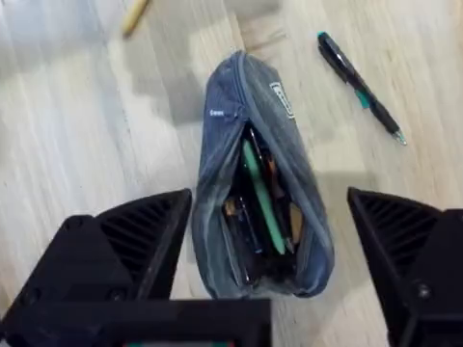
Length of the bag (longest side)?
Answer:
21.7 cm
Teleop here, how wide is the bag so I can set the jaws?
Answer:
9.6 cm
Let me check the distance from the pen at pixel (335,57) to the bag at pixel (247,104).
Answer:
13.7 cm
Which of the bag and the pen at pixel (335,57) is at the greater distance from the camera?
Answer:
The pen
